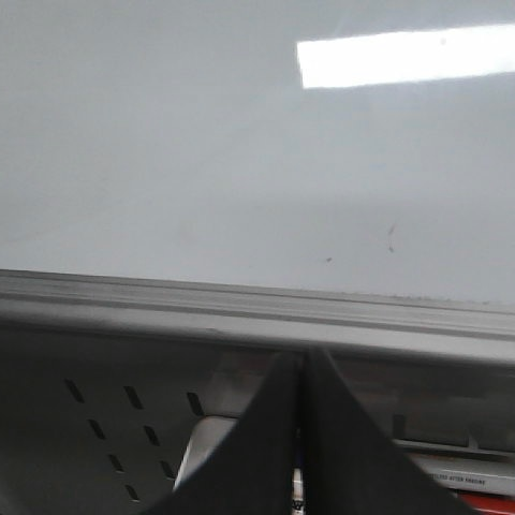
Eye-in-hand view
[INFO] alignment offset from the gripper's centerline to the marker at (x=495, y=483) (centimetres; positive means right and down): (+9, +12)
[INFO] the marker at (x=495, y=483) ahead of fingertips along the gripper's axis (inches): 4
